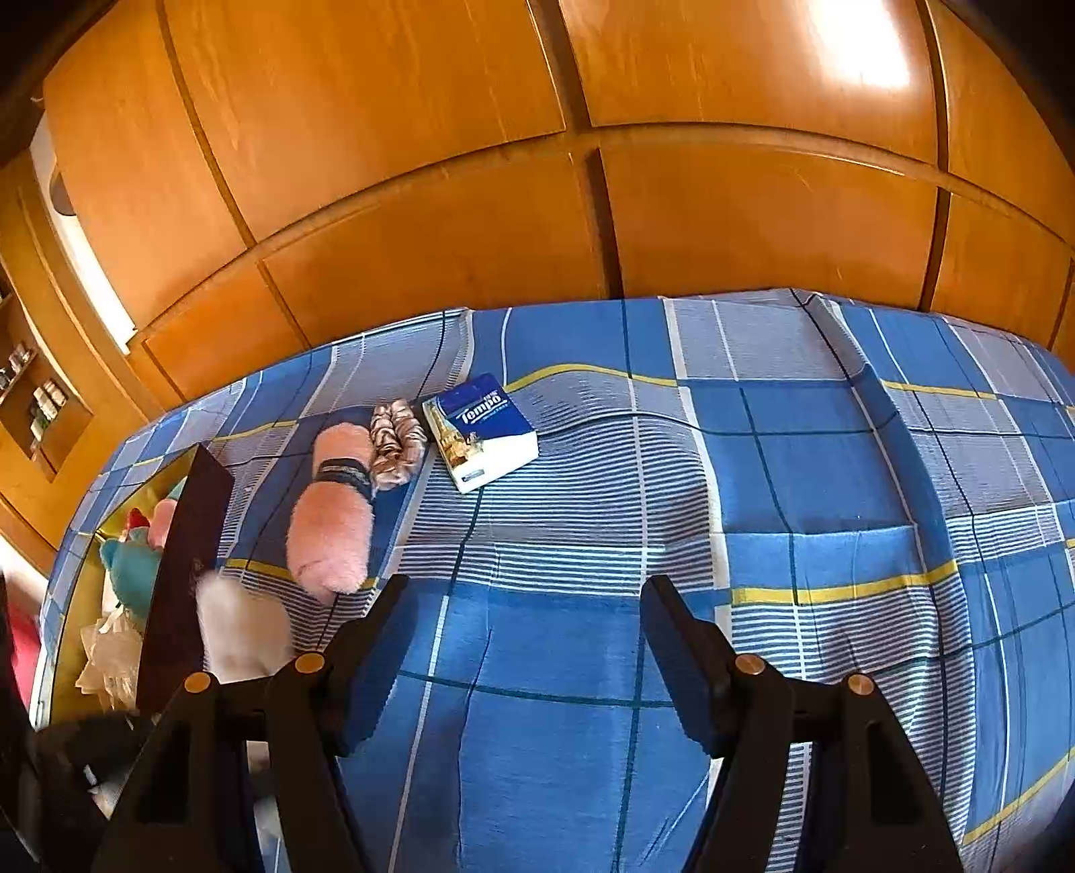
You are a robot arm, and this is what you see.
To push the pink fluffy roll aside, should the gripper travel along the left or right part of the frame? left
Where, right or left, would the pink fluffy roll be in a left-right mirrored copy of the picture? right
